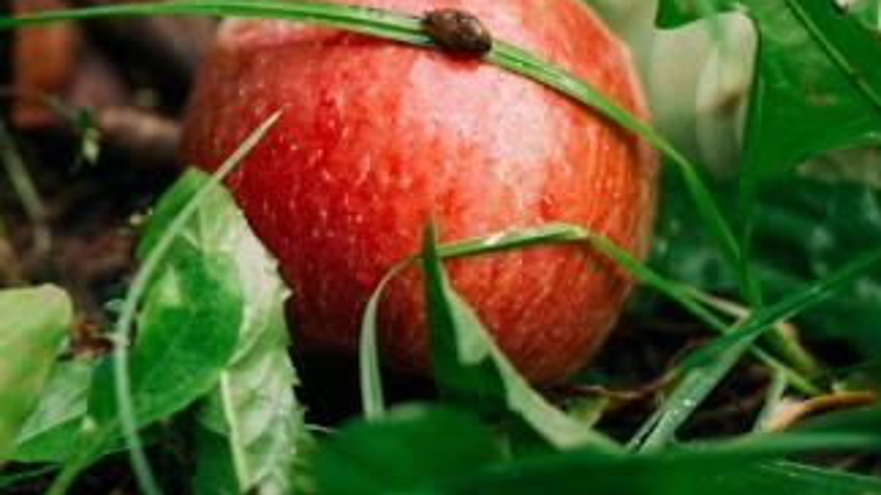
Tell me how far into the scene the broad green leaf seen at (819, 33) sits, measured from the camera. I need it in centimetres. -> 31.6
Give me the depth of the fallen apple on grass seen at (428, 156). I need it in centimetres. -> 31.0
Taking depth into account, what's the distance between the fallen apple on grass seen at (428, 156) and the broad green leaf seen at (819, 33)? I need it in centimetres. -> 6.0
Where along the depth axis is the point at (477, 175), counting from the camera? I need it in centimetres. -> 31.0
